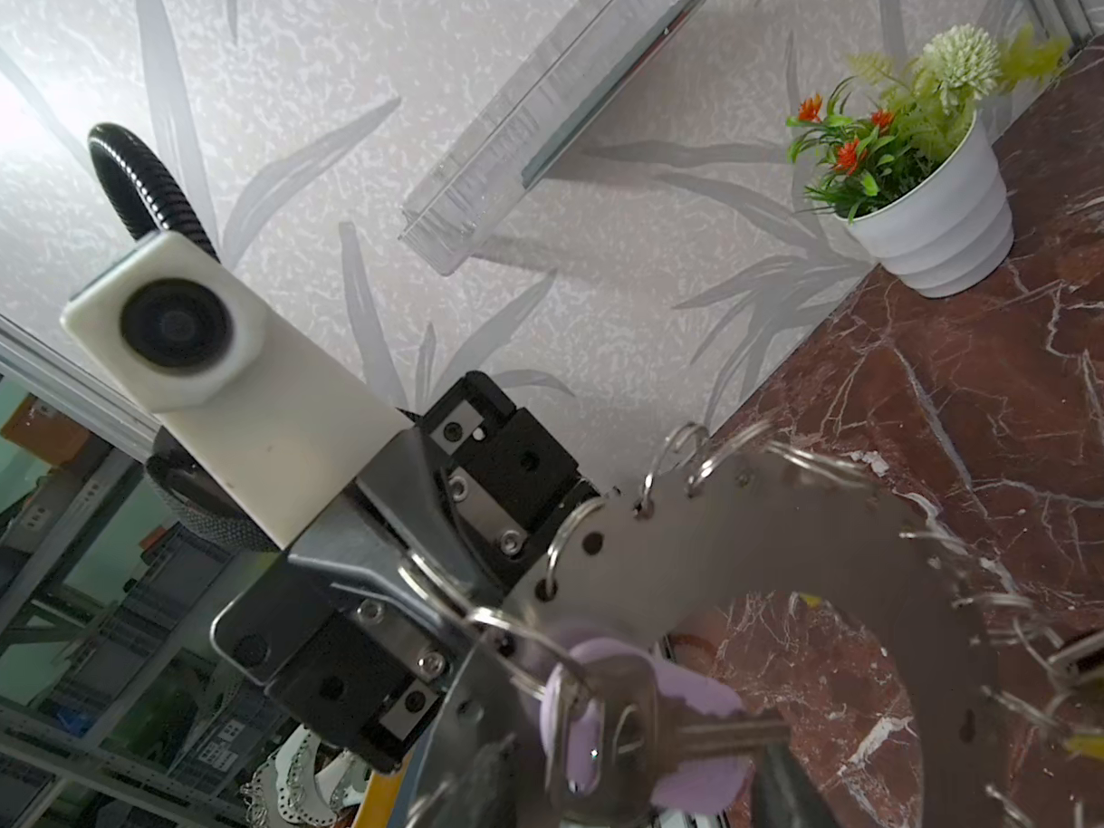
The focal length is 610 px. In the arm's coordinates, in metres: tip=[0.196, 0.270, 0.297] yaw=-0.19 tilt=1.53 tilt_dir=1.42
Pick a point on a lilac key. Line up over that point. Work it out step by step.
Lilac key: at (723, 776)
Where the gripper would land: (617, 770)
Offset right in the image ≈ 0.011 m
Offset up in the image ≈ 0.000 m
Image right, in the arm's axes = (cos(yaw), sin(yaw)) = (cos(-0.19), sin(-0.19)) = (0.982, -0.189)
Image up, in the arm's axes = (-sin(yaw), cos(yaw)) = (0.189, 0.982)
Move = offset right · image right + offset up · image up = 0.011 · (0.982, -0.189) + 0.000 · (0.189, 0.982) = (0.011, -0.002) m
Goal = tip + move = (0.196, 0.270) + (0.011, -0.002) = (0.207, 0.268) m
Length of the move = √(0.011² + (-0.002)²) = 0.011 m
Lined up already (within 0.02 m)? 0.011 < 0.02, so yes
